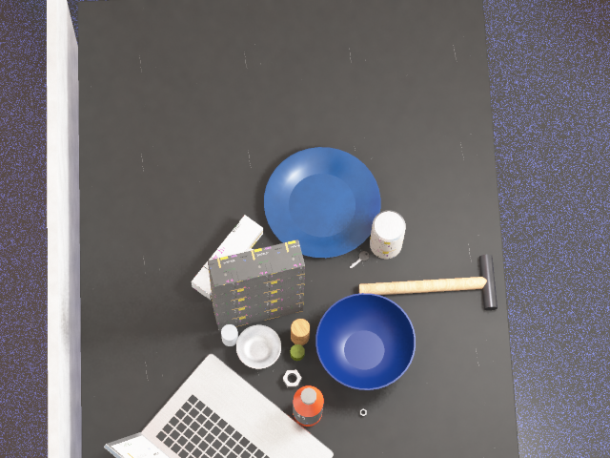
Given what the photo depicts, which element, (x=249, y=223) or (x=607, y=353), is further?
(x=607, y=353)

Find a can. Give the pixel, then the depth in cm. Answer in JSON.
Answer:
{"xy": [387, 234], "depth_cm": 383.3}

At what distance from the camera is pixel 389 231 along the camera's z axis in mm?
3835

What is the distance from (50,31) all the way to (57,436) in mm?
825

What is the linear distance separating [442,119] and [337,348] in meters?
0.541

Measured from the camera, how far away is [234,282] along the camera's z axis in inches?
141.90

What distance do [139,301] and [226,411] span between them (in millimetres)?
289

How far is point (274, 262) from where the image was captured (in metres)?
3.612

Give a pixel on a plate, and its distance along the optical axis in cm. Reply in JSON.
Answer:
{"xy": [322, 201], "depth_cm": 397.7}

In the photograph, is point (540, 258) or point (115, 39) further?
point (540, 258)

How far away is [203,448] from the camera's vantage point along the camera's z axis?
3.805 meters

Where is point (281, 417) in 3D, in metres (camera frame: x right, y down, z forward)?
(-0.046, 0.371, 3.828)

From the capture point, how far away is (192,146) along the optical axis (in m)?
4.015

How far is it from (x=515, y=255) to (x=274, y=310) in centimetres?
105.3

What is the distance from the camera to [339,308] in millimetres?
3860

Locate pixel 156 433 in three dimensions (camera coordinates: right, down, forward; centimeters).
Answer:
(-29.1, 40.1, 381.4)

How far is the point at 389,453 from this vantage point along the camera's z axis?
3.820 m

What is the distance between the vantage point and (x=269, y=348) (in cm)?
387.9
